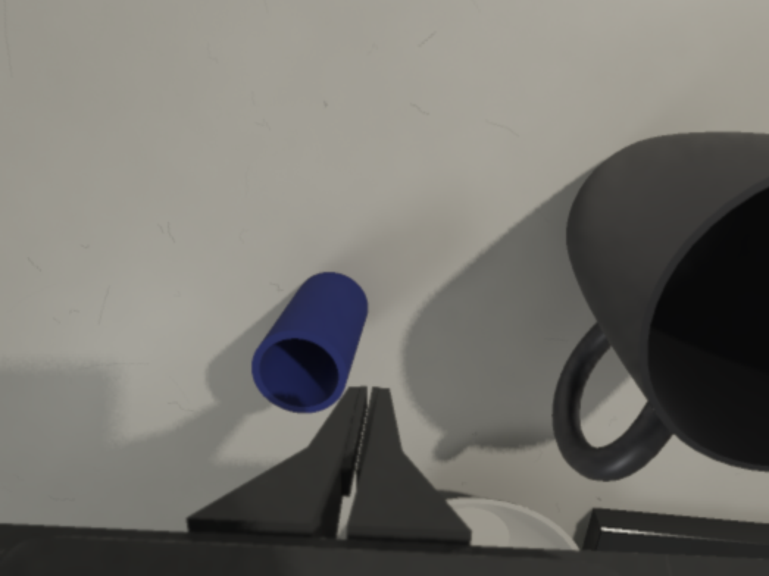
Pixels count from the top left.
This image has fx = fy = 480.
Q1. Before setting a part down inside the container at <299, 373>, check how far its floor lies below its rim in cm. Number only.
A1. 5

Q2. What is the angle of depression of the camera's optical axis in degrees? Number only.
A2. 67

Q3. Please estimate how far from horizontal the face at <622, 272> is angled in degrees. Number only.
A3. 90

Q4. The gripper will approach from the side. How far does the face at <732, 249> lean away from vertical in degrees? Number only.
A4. 89

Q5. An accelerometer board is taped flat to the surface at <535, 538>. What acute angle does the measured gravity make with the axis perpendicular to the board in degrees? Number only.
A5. 39

